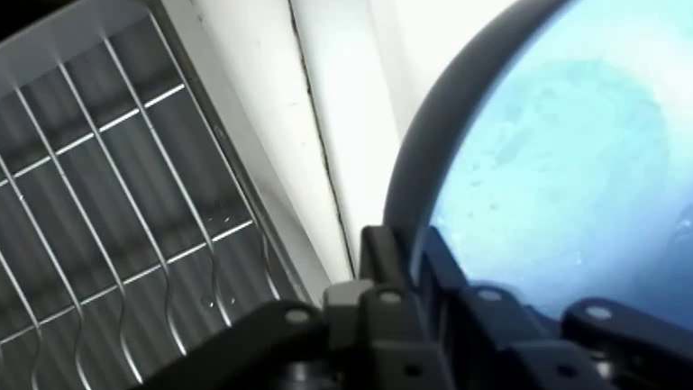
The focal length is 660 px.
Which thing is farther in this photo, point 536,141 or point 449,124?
point 536,141

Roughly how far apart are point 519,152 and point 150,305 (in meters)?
0.267

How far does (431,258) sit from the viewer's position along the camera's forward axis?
0.151m

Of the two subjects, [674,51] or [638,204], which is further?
[638,204]

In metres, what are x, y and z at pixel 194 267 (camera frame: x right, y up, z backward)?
(-0.090, -0.043, -0.384)

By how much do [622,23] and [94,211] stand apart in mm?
304

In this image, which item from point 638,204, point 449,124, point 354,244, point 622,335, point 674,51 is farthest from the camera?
point 354,244

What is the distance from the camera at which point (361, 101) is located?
404mm

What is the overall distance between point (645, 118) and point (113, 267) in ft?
0.978

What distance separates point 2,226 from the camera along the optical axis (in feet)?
1.266

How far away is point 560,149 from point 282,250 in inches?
5.67

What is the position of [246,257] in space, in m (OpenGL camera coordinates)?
(-0.059, -0.037, -0.383)

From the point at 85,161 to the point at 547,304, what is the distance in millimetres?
277

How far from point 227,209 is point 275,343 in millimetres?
275

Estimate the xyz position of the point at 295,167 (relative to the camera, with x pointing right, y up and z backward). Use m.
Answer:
(-0.033, 0.018, -0.417)

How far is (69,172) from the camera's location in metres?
0.379

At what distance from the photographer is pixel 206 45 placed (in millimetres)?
361

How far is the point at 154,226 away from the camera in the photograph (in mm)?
381

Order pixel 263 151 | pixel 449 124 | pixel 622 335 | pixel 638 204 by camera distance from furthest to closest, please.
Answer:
pixel 263 151
pixel 638 204
pixel 449 124
pixel 622 335

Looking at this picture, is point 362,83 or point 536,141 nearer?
point 536,141

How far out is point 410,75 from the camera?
57.2 cm

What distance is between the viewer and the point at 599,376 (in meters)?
0.100

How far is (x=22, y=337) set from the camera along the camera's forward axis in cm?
39.5
